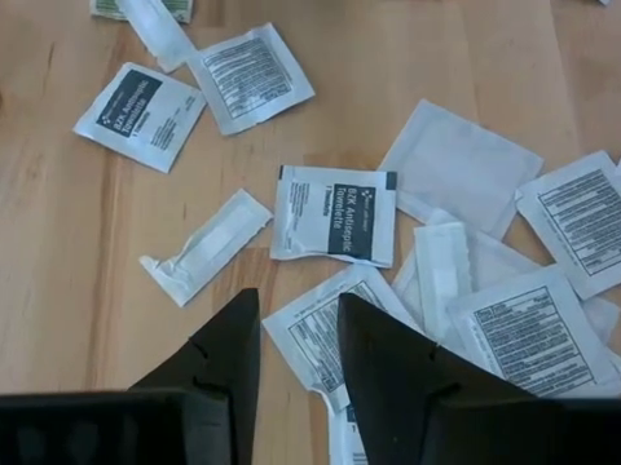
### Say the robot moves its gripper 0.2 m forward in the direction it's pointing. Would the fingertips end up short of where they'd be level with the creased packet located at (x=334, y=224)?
No

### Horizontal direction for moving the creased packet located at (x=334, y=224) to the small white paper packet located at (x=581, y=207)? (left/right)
Right

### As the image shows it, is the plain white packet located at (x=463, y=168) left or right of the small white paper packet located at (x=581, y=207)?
Left

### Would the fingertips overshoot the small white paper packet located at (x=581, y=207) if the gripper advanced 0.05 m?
No

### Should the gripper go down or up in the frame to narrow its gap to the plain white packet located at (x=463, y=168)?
Up

